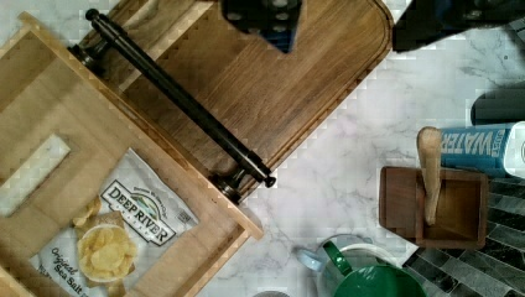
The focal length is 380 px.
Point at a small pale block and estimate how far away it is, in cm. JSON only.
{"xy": [31, 177], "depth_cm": 45.9}
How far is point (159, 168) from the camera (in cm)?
50.4
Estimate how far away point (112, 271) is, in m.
0.46
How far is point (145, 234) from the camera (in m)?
0.47
